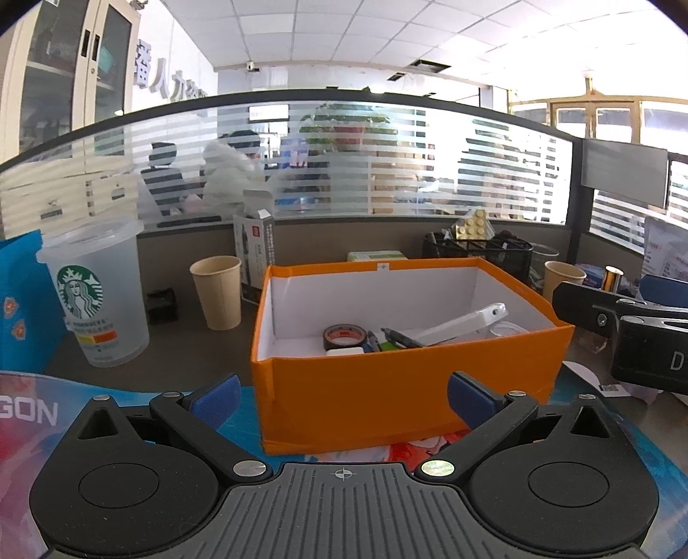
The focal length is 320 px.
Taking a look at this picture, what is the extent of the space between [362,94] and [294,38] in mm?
3775

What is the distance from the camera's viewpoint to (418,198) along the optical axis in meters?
0.543

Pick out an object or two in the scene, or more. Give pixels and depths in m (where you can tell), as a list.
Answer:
- black tape roll (345, 336): 0.416 m
- clear round lid (508, 330)
- orange box (387, 391): 0.229 m
- blue bag (22, 301)
- glass partition (344, 164)

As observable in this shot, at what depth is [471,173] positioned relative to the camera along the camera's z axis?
0.538 m

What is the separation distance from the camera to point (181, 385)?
32.8 centimetres

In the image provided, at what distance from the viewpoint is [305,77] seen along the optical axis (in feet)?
13.253

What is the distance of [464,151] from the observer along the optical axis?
0.519 m

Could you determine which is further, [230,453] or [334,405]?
[334,405]

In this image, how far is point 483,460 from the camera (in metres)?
0.064

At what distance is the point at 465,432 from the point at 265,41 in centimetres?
435.2

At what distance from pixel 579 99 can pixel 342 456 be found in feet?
16.569

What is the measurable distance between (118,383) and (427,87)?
222.76 inches

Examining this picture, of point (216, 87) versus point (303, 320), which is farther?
point (216, 87)

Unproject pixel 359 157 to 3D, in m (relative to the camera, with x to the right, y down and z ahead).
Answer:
(0.023, -0.232, 0.499)

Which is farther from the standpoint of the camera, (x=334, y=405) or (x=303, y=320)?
(x=303, y=320)

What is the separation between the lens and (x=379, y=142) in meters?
0.493

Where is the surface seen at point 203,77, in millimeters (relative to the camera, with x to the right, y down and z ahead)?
(-1812, -2787, 3081)

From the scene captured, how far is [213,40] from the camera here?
102.70 inches
